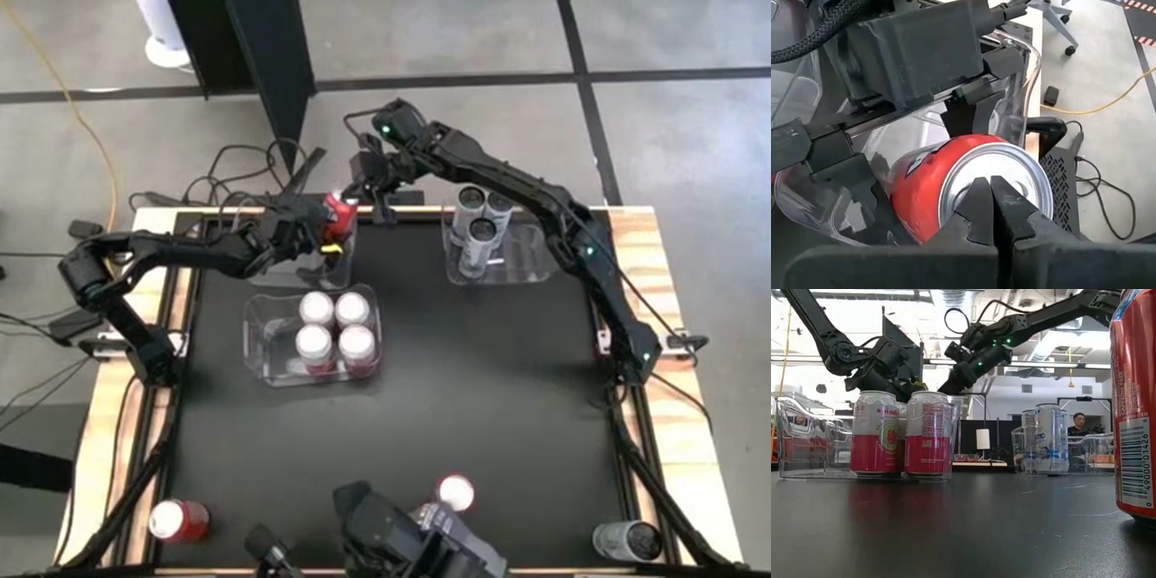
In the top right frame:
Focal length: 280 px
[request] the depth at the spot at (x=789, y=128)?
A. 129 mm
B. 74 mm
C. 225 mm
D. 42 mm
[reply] A.
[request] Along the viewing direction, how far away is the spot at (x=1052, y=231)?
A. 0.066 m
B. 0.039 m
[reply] A.
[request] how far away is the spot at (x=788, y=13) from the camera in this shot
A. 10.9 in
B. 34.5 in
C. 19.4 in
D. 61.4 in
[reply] A.
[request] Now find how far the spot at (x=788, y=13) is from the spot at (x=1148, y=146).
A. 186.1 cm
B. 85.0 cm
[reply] A.
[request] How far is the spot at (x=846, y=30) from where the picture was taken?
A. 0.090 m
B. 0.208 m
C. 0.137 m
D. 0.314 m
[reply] C.
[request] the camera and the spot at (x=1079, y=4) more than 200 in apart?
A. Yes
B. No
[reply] B.
